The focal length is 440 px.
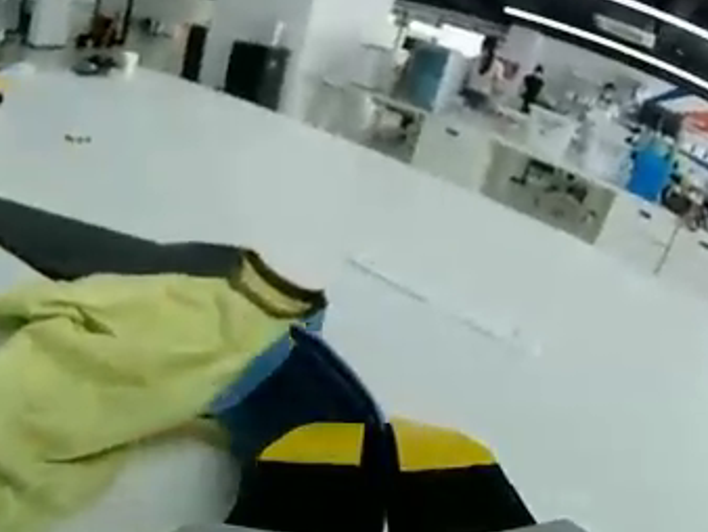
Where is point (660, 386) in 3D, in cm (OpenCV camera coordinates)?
(43.5, 18.6, 51.2)

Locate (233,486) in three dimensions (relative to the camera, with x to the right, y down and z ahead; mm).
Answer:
(-91, 166, 294)

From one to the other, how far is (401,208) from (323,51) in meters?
2.52

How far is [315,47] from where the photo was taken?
2.85 meters

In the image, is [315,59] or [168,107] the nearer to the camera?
[168,107]

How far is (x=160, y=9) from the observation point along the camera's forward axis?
6.31 metres

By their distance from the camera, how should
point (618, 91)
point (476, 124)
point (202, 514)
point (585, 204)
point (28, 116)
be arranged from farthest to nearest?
1. point (618, 91)
2. point (585, 204)
3. point (476, 124)
4. point (28, 116)
5. point (202, 514)

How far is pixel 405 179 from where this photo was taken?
3.550ft

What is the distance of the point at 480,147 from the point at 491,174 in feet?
1.26

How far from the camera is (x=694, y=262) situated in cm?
182.8

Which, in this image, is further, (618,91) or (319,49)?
(618,91)

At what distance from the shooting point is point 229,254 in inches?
22.40

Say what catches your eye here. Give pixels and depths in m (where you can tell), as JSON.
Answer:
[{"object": "white table", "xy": [411, 348], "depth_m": 0.499}, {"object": "dark flat template", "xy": [34, 229], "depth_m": 0.486}, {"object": "blue sleeve", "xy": [292, 388]}]

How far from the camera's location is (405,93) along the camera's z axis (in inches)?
101.54

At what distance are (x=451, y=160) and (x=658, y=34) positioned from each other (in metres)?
4.63

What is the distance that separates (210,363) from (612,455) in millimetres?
421

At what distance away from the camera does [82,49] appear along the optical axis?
20.254 feet

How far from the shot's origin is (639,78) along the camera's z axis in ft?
17.37
